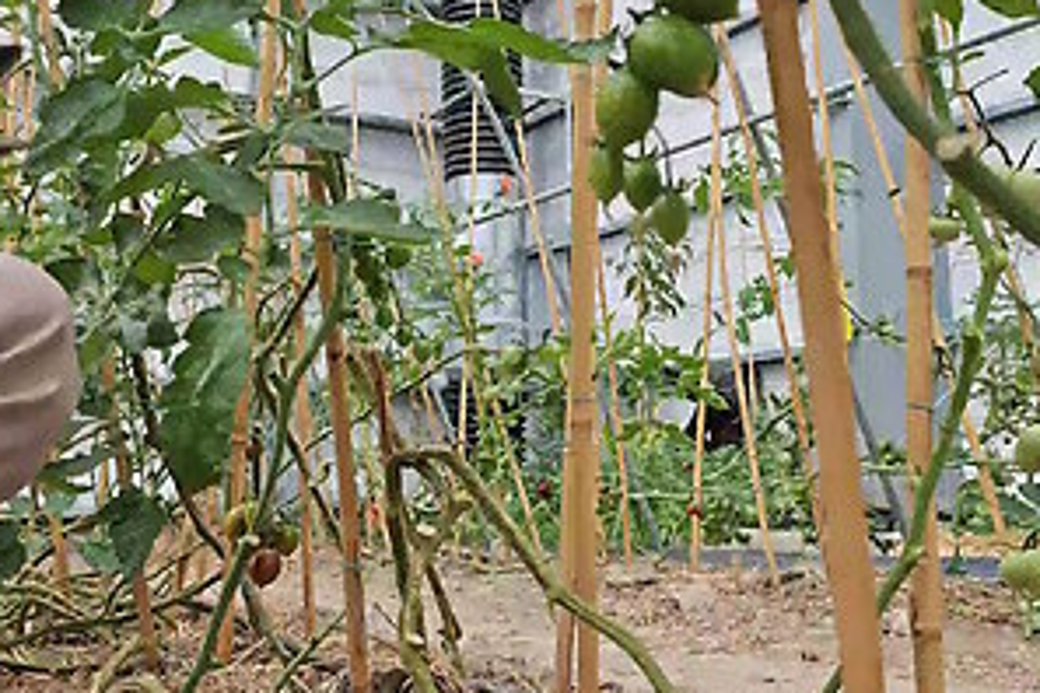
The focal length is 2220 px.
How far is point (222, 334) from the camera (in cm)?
127.5
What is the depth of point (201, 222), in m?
1.314
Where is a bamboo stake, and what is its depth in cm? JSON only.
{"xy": [922, 348], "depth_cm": 131.0}
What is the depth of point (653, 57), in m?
0.749
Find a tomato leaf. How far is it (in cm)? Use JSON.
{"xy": [204, 397], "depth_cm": 124.7}
